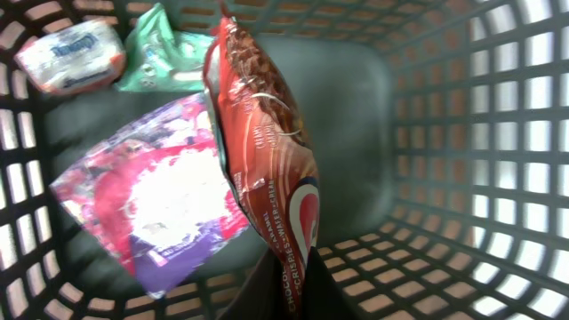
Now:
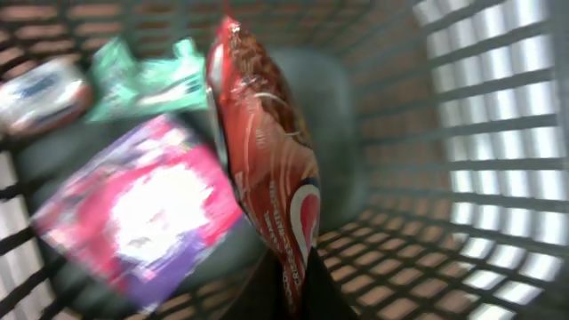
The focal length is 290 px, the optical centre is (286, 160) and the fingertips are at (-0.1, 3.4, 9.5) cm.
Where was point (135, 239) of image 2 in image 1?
[150, 224]
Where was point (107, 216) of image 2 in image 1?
[126, 194]
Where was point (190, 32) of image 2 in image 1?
[238, 8]
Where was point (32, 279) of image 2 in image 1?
[42, 247]
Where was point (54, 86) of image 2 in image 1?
[89, 49]
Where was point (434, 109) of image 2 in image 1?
[469, 127]
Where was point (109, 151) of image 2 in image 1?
[137, 126]
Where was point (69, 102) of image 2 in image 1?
[102, 68]
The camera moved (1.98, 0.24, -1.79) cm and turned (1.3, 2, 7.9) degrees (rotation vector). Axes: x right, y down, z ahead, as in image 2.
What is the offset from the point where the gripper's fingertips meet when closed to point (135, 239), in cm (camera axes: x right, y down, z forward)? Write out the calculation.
Same point in image 1: (150, 224)
Lens distortion: small, but the point shifts too little to triangulate reliably
Depth by eye: about 22.8 cm
Right of the camera: about -12.0 cm
Down from the camera: about 6.3 cm
Offset = (right, down, depth) - fingertips = (-12.0, 6.3, 22.8) - (-0.1, 3.4, 9.5) = (-11.9, 2.9, 13.3) cm
Would closing now pinch that exact spot? no
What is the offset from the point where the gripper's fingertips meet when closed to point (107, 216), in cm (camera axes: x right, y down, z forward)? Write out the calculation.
Same point in image 1: (126, 194)
Lens distortion: small, but the point shifts too little to triangulate reliably
Depth by eye: about 22.2 cm
Right of the camera: about -13.9 cm
Down from the camera: about 4.3 cm
Offset = (right, down, depth) - fingertips = (-13.9, 4.3, 22.2) - (-0.1, 3.4, 9.5) = (-13.8, 0.9, 12.7) cm
Would closing now pinch that exact spot? no
